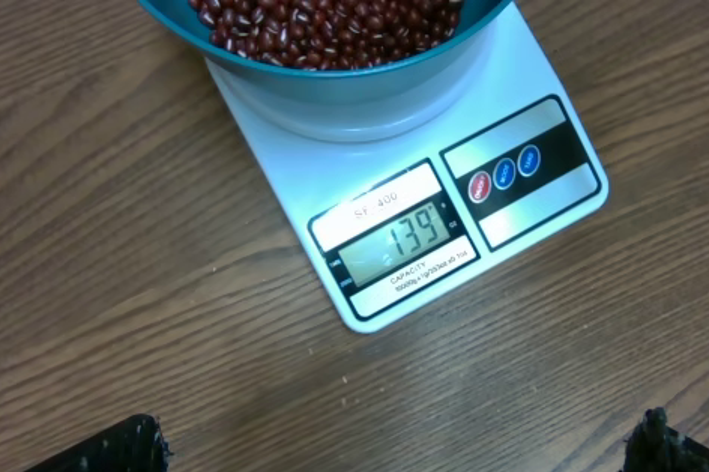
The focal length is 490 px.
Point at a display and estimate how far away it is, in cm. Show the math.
Position in the image: (412, 233)
Edge pixels: (348, 268), (441, 219)
Size in pixels = √((441 - 348)² + (268 - 219)²) = 105 px
Physical size ≈ 5.1 cm
Distance from the camera = focal length × physical size / size in pixels = 490 × 5.1 / 105 = 23.8 cm
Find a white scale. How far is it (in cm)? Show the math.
Position in the image: (425, 181)
Edge pixels: (281, 203), (548, 61)
Size in pixels = √((548 - 281)² + (203 - 61)²) = 302 px
Physical size ≈ 15.0 cm
Distance from the camera = focal length × physical size / size in pixels = 490 × 15.0 / 302 = 24.3 cm
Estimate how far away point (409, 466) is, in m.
0.25
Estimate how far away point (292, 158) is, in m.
0.23
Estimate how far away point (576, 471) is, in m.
0.25
